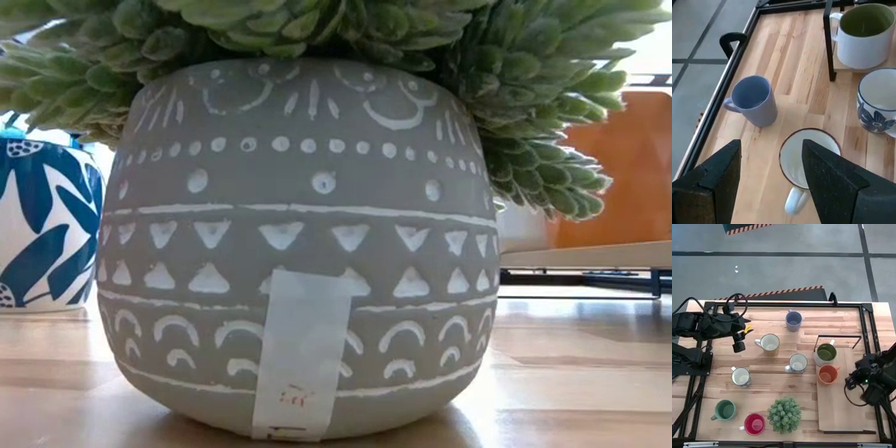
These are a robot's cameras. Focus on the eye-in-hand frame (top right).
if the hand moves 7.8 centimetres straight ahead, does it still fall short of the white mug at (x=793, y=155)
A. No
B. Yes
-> B
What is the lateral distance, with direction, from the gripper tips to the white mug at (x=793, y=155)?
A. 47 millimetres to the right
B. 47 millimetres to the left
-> A
